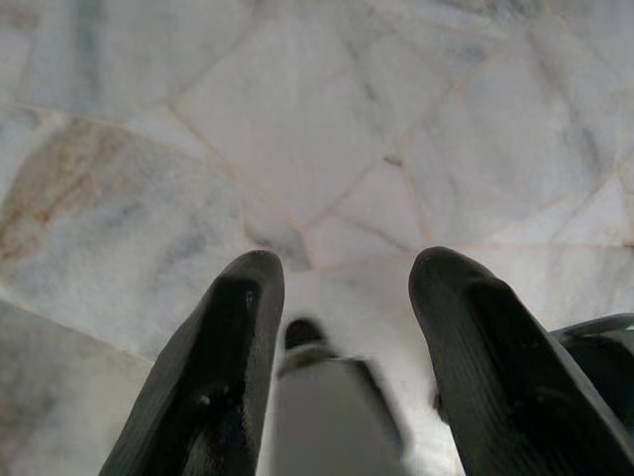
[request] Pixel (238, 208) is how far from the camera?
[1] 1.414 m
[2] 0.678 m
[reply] [2] 0.678 m
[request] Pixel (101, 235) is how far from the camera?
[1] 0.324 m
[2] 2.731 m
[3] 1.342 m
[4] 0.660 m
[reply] [4] 0.660 m
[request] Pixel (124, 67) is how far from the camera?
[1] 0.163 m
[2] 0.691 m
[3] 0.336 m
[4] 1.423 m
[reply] [2] 0.691 m
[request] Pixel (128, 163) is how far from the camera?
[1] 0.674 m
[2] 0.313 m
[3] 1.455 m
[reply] [1] 0.674 m
